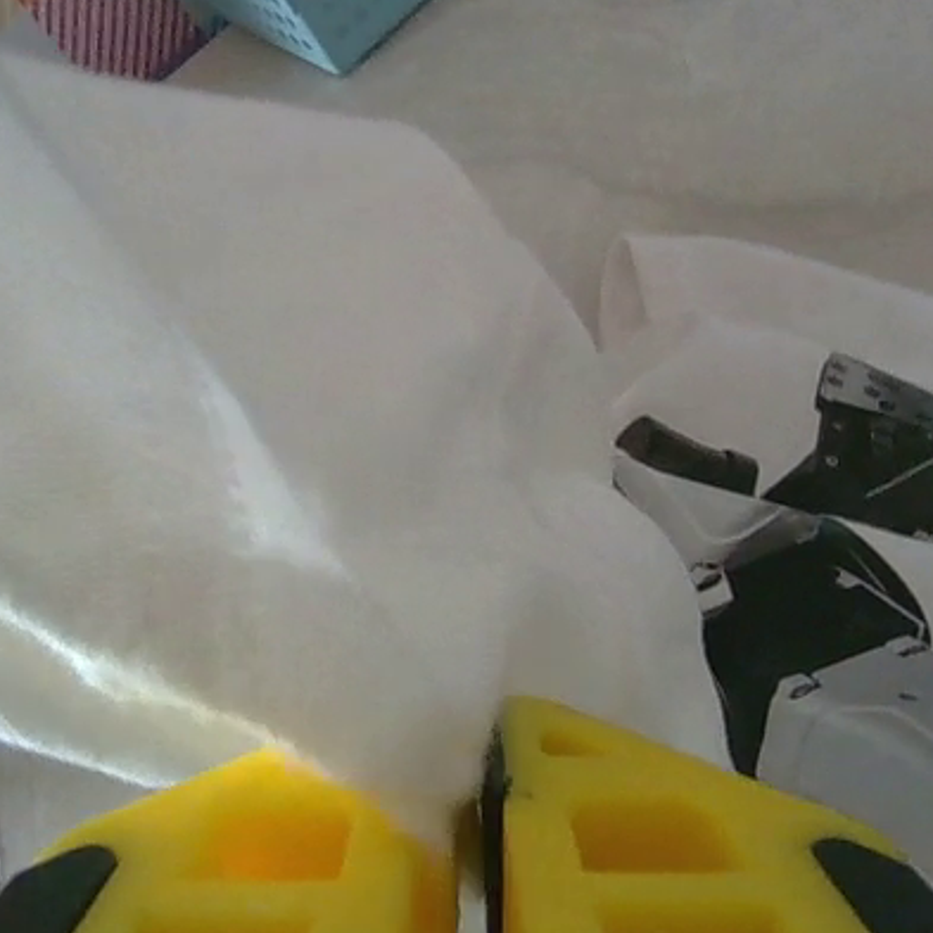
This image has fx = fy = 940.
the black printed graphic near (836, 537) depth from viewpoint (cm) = 19
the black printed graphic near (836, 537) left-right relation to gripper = right
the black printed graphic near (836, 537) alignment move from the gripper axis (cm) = right: 8; down: 4
